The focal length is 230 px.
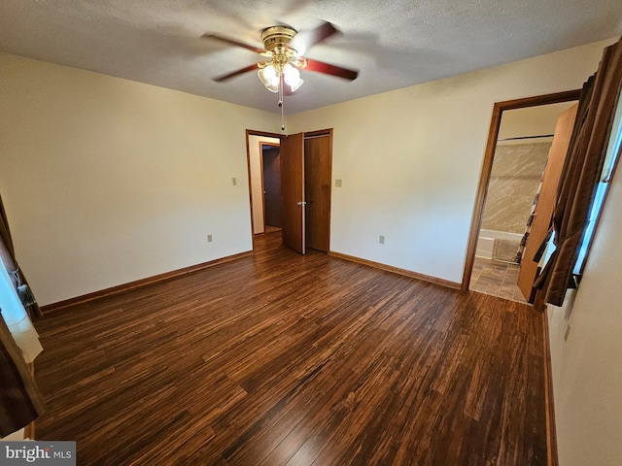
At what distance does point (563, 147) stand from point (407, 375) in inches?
98.6

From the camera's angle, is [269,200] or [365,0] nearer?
[365,0]

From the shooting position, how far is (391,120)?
2969 millimetres

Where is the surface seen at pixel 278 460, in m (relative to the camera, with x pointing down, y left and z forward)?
(1.10, 0.16, 1.12)

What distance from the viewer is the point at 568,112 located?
2.17 m

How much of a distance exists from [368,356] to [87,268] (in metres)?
2.97

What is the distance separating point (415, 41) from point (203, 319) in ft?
9.62

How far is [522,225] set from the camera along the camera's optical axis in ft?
12.7

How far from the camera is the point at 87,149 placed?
2355mm

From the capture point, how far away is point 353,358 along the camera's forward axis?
1747mm

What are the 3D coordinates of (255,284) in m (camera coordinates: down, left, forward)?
(0.65, 0.70, 2.93)

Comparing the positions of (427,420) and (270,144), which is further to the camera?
(270,144)

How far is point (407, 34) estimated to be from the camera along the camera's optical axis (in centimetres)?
167

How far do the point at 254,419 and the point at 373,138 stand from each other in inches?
126

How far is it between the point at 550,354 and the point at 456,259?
1.22m

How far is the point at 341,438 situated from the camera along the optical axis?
4.00 feet

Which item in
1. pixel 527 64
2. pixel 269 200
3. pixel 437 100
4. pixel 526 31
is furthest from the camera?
pixel 269 200

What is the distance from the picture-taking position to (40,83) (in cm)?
205

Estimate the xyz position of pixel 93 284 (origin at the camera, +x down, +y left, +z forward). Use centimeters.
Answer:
(57, 238, 256)

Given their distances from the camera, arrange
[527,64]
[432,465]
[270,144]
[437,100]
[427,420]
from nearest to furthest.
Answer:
[432,465] → [427,420] → [527,64] → [437,100] → [270,144]

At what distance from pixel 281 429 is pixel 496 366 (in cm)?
154

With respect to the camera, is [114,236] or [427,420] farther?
[114,236]

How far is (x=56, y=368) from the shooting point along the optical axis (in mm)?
1646
